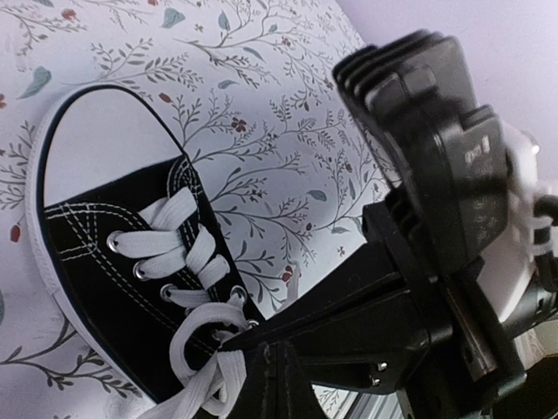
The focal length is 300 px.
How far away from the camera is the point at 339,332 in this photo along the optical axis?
0.095 m

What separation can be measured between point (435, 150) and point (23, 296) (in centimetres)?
16.3

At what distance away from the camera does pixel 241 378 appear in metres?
0.101

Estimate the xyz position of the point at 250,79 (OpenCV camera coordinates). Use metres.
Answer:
(-0.023, -0.113, 0.251)

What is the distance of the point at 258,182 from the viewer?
0.726 ft

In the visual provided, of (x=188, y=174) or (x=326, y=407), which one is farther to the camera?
(x=326, y=407)

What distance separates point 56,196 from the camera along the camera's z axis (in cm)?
9.8

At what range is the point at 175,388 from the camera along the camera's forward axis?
0.368 feet

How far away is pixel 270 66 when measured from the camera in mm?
278

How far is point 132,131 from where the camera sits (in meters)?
0.120

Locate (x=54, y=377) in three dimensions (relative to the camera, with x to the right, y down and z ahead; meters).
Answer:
(-0.105, 0.081, 0.097)

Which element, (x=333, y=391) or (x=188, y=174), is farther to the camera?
(x=333, y=391)

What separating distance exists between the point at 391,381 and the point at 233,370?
0.214 ft

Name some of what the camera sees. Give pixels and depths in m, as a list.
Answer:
- smooth white toe cap (96, 148): 0.109 m

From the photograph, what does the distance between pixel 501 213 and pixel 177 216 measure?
0.369 ft

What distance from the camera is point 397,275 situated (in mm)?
97

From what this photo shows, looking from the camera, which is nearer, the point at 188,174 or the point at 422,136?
the point at 422,136

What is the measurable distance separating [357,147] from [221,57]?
193 millimetres
